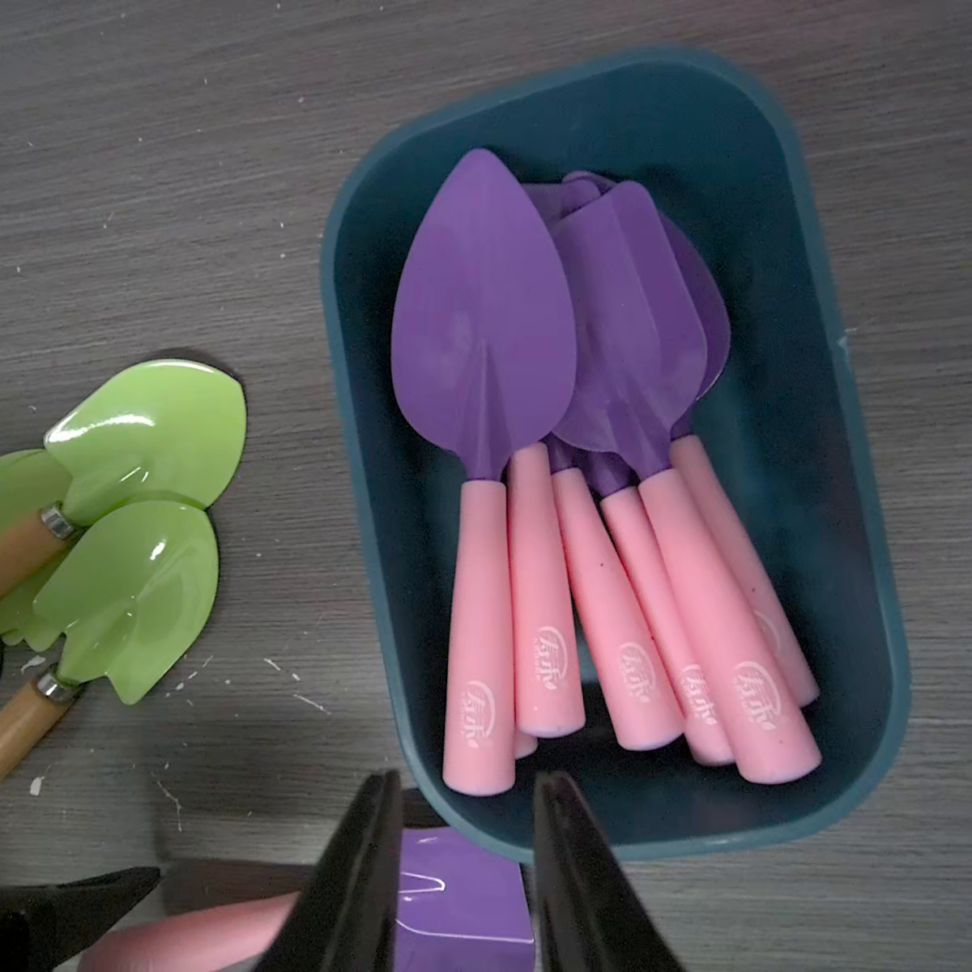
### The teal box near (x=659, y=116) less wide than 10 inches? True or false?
true

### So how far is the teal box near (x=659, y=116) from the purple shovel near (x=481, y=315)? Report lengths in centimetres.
8.9

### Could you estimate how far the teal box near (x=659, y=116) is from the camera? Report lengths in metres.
0.191

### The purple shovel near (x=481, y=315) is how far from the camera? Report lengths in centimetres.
21.1

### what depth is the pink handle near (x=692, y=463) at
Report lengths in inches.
8.4

